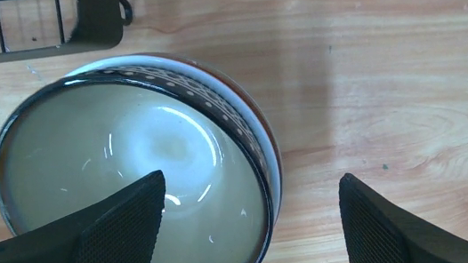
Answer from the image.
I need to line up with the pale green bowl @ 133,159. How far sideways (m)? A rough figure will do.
Roughly 0.06 m to the left.
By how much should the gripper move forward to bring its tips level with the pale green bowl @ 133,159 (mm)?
Around 32 mm to go.
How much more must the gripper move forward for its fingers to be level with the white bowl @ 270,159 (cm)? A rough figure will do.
Around 1 cm to go.
